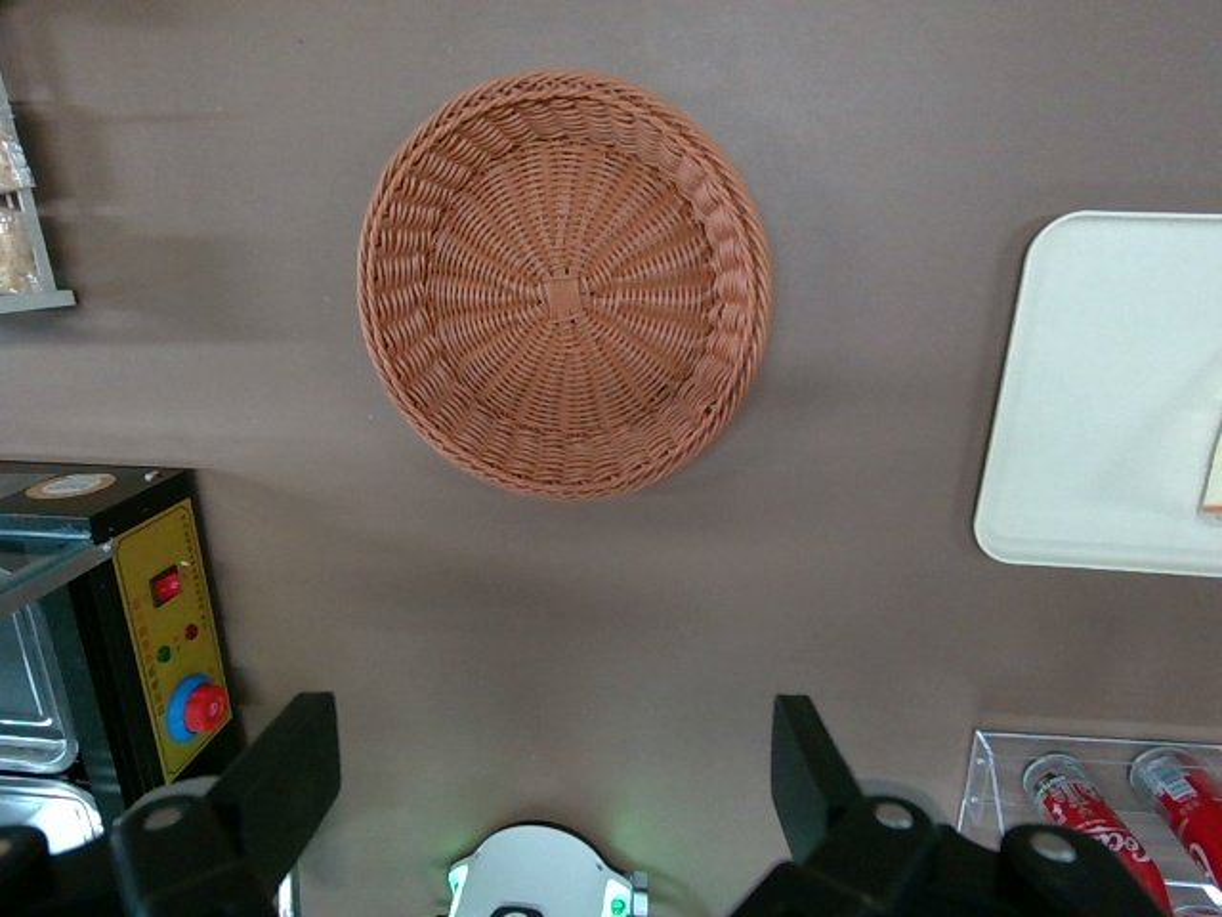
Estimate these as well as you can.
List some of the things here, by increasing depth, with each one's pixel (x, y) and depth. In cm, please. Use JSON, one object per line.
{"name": "white tray", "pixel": [1108, 421], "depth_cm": 55.0}
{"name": "round wicker basket", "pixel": [566, 281], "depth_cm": 55.3}
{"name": "gray rack", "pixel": [46, 277], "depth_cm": 59.2}
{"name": "red soda can", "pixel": [1058, 786], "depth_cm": 61.3}
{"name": "clear plastic container", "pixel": [995, 799], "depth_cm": 66.1}

